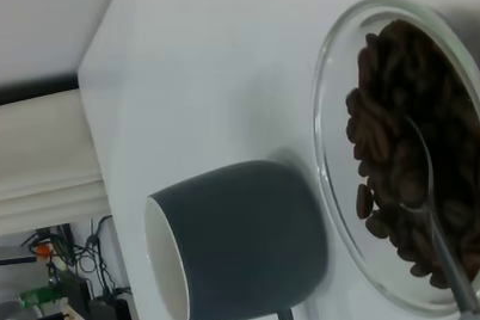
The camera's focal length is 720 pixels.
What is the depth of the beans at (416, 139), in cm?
20.4
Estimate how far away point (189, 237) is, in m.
0.382
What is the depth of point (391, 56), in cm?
20.0
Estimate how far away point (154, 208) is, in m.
0.409
